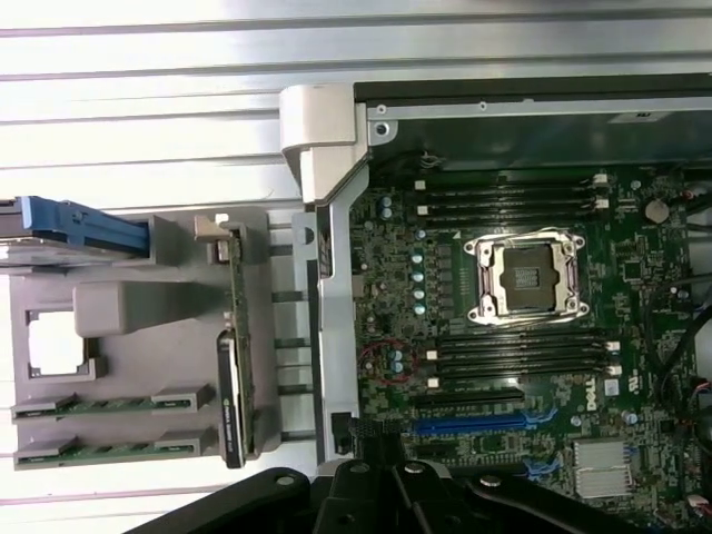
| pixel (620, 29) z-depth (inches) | 15.2 |
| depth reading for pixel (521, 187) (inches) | 14.2 |
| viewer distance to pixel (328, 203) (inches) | 8.9 |
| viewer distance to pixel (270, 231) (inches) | 14.9 |
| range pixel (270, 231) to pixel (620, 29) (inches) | 14.2 |
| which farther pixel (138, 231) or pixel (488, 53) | pixel (488, 53) |
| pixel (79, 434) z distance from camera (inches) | 14.2 |
